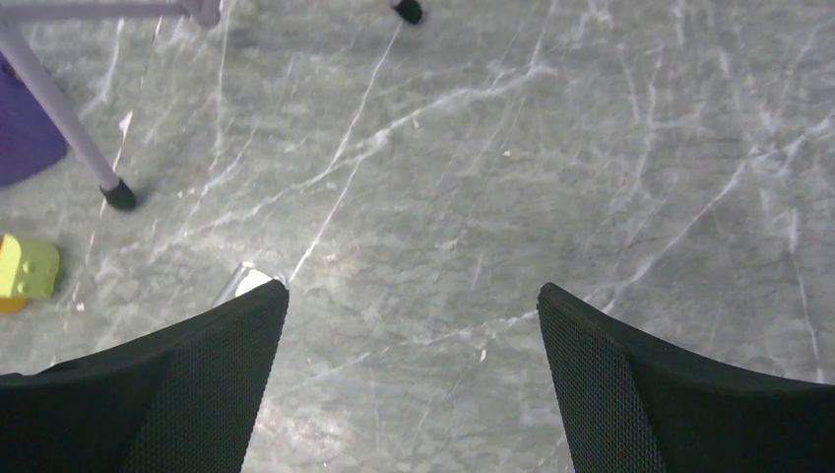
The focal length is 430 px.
> If the wrist camera were remounted upside down, on which side of the block at (25,268) would the gripper show up in its photos, left or right?
left
> Would panning the wrist camera slightly right bring the block at (25,268) nearer the image centre?
no
